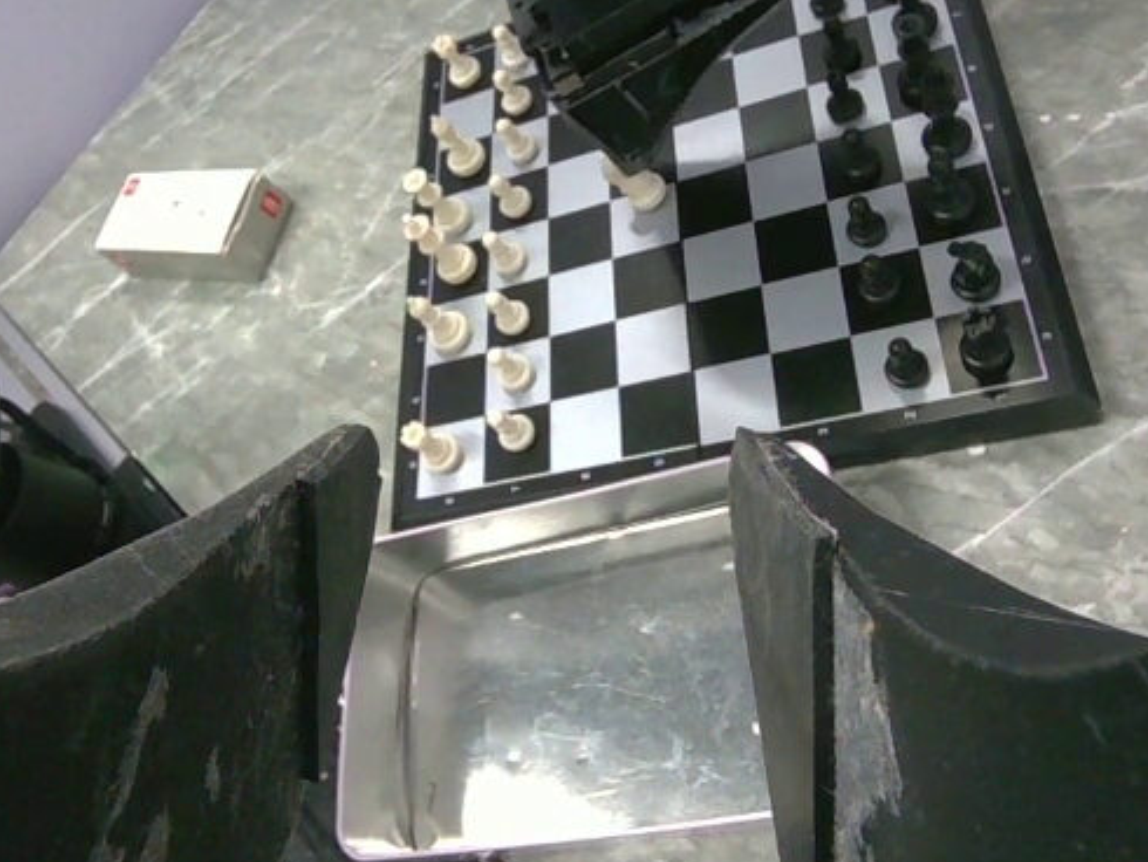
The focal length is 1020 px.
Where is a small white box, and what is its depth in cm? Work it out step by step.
Pixel: (195, 223)
Endpoints: (194, 172), (194, 277)
Size in pixels = 277 - 172 = 105 px
Physical size ≈ 6.1 cm
Distance from the camera = focal length * physical size / size in pixels = 1020 * 6.1 / 105 = 59.3 cm
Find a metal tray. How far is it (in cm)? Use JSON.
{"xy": [547, 680], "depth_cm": 39.2}
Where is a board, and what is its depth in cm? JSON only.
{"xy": [706, 333], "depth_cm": 41.7}
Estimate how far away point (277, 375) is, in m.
0.533
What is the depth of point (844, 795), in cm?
8.1
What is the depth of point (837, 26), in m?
0.450
